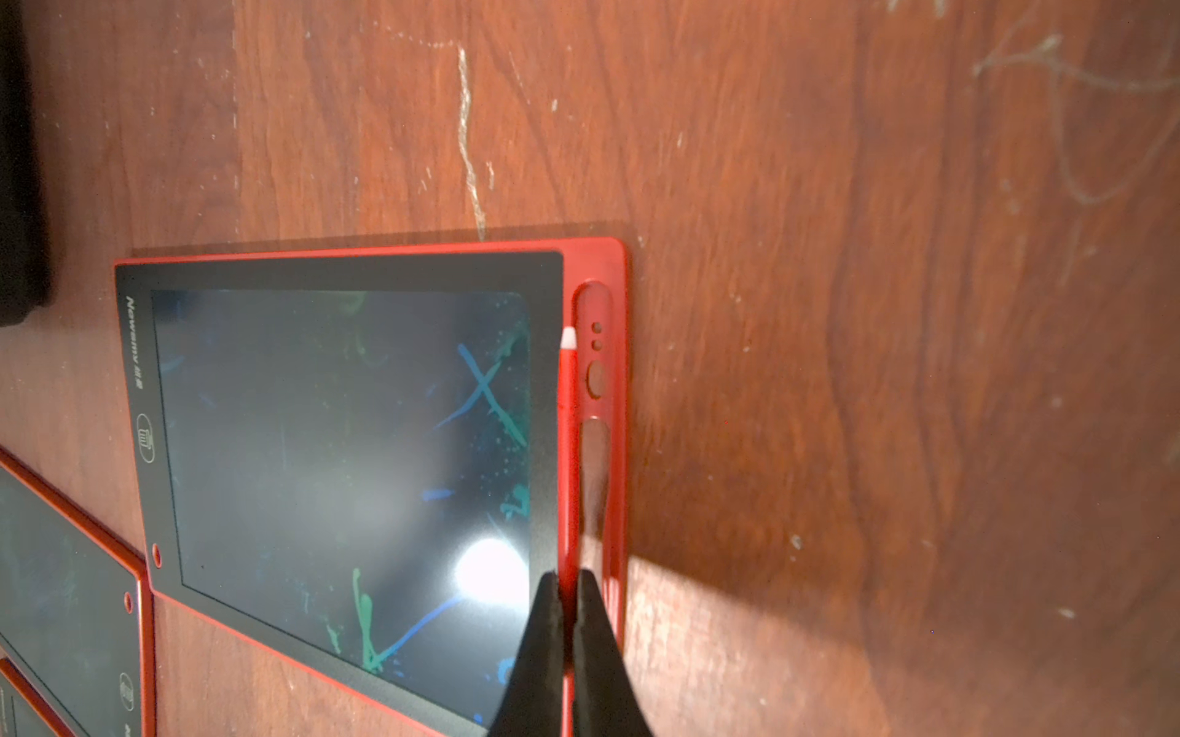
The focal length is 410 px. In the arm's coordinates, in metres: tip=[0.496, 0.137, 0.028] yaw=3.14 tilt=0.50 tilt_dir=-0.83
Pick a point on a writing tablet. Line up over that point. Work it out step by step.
Writing tablet: pixel (92, 689)
Where the gripper would land: (590, 574)
Offset right in the picture ≈ -0.295 m
Offset up in the picture ≈ -0.134 m
Picture right, in the arm's axes = (cos(yaw), sin(yaw)) = (cos(3.14), sin(3.14)) = (-1.000, 0.002)
Picture up, in the arm's axes = (-sin(yaw), cos(yaw)) = (-0.002, -1.000)
Move = offset right × picture right + offset up × picture up = -0.295 × (-1.000, 0.002) + (-0.134) × (-0.002, -1.000) = (0.295, 0.133) m
Goal = tip + move = (0.496, 0.137) + (0.295, 0.133) = (0.791, 0.270) m
Distance to move = √(0.295² + 0.133²) = 0.324 m
Lined up before moving (within 0.02 m)? 0.324 ≥ 0.02, so no
